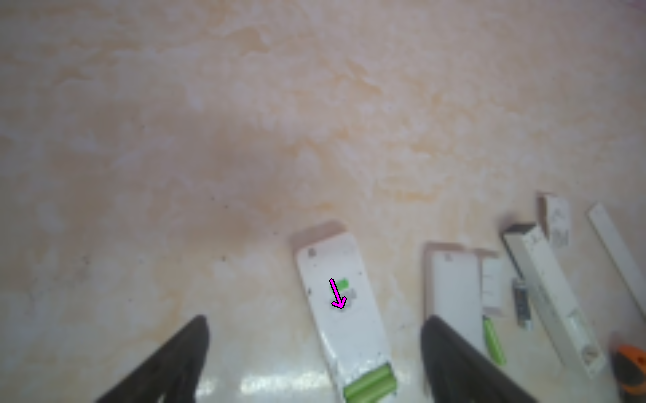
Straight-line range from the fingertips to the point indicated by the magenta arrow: 0.101 m.
